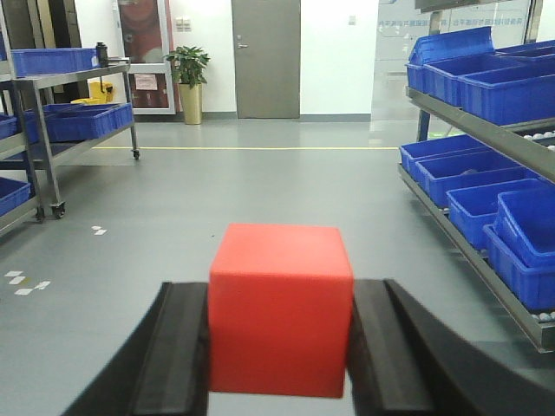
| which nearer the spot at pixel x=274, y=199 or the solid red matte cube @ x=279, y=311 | The solid red matte cube @ x=279, y=311. |
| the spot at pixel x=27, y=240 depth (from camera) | 2.4 metres. |
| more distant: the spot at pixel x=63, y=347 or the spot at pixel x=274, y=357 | The spot at pixel x=63, y=347. |
